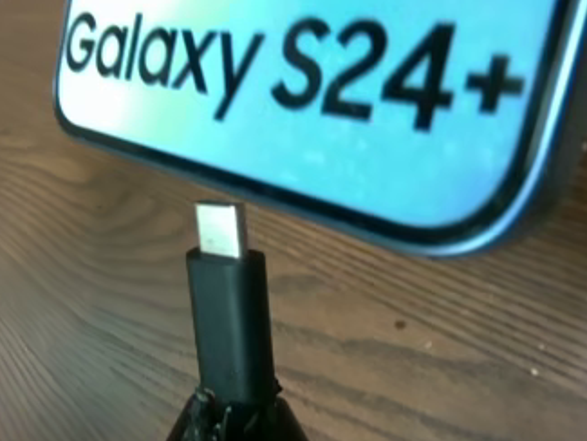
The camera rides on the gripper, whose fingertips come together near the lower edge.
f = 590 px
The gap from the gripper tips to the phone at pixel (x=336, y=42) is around 65 mm.
